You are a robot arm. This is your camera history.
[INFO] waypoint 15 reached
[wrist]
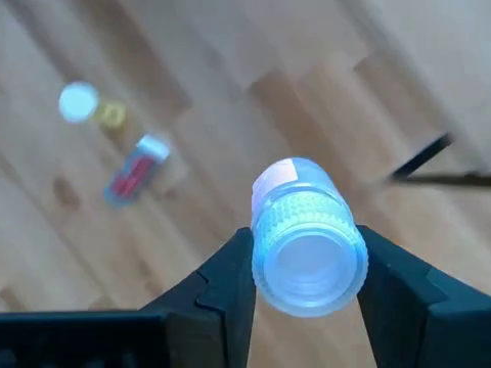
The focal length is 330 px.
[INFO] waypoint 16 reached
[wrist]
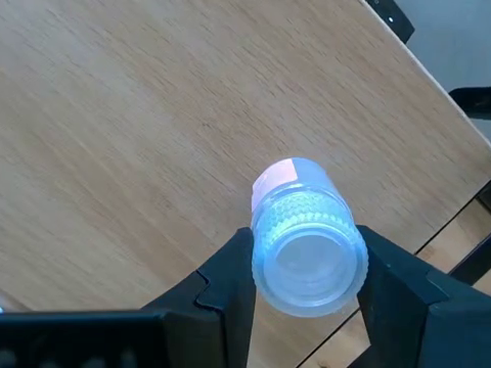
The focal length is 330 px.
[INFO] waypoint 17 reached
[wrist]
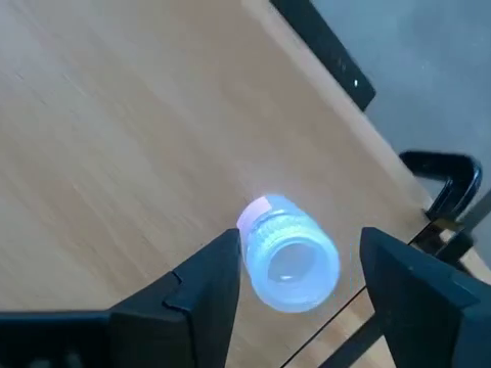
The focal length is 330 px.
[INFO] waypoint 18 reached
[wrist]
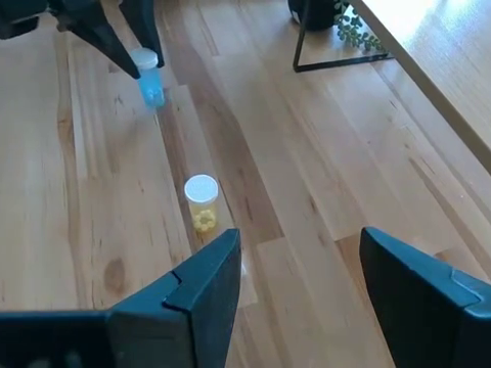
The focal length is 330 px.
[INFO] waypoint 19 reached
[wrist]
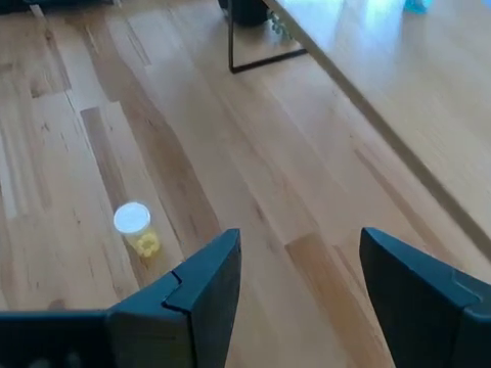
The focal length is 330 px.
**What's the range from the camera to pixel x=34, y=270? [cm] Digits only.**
30.1

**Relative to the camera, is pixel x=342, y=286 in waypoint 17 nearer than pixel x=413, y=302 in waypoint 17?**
no

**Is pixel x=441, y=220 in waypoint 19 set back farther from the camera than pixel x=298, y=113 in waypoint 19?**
no

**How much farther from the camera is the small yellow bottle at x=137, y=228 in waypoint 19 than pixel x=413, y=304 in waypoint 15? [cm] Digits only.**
19.6

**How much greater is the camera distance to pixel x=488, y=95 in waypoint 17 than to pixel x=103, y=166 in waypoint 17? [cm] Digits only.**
97.7

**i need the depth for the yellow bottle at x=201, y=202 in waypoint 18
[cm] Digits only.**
26.4

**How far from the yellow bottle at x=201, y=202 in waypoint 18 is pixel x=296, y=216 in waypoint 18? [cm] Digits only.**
10.9

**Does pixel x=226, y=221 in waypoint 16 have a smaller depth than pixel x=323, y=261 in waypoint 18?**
yes

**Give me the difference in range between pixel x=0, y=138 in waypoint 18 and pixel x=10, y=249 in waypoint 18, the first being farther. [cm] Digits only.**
6.4

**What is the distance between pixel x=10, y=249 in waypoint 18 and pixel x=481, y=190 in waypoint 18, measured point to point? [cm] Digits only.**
47.8

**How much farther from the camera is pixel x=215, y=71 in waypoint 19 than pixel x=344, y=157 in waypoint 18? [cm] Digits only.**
7.2

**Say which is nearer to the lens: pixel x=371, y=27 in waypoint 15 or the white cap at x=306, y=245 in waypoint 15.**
white cap at x=306, y=245 in waypoint 15

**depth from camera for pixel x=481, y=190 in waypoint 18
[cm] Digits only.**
36.0

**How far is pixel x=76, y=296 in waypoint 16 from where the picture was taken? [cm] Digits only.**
15.6

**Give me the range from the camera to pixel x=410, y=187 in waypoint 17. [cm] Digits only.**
17.4

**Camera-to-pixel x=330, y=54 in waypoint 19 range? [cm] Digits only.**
24.6

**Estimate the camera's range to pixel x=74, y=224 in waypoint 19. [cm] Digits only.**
32.4

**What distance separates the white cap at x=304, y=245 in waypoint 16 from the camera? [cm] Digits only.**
8.0

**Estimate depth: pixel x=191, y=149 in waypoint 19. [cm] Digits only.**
37.6

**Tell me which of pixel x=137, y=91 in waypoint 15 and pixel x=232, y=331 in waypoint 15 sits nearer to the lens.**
pixel x=232, y=331 in waypoint 15

